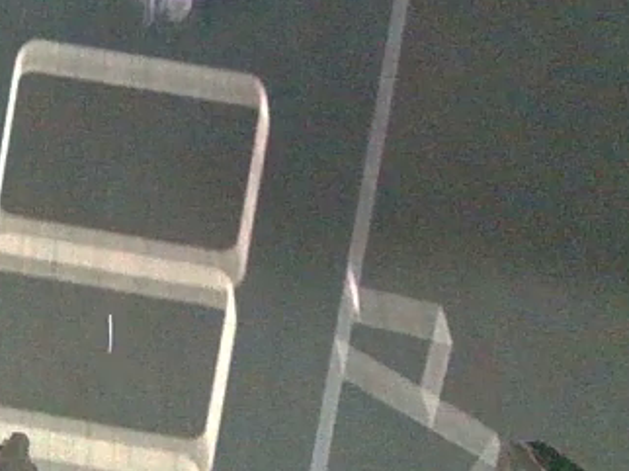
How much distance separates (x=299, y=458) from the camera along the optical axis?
140 mm

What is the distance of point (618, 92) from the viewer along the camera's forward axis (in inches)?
5.45

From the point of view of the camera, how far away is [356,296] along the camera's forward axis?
13.8cm

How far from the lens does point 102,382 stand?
136mm

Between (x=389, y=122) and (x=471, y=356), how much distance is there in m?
0.04

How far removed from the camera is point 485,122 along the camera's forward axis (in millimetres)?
137

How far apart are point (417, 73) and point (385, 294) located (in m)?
0.04

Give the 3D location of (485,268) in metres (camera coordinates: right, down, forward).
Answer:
(0.030, 0.006, 0.139)

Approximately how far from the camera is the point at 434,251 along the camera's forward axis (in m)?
0.14

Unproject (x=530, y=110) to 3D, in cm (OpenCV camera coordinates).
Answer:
(3.8, -2.2, 13.8)

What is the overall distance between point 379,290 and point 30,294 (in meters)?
0.06

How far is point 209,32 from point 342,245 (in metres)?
0.04

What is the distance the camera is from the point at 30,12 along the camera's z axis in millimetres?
129

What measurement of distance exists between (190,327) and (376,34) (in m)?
0.06

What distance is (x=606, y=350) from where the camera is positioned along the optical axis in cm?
14.2

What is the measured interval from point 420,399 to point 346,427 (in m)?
0.01

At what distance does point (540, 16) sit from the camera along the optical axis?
0.447 feet

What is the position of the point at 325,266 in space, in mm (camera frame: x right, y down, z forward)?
(2, 5, 137)
